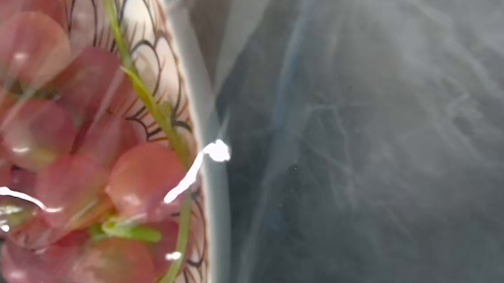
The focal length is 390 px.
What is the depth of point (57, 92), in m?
0.10
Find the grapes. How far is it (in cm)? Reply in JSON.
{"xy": [49, 132], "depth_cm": 10.0}
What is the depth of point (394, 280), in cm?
9.3
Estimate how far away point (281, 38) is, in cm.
10.4
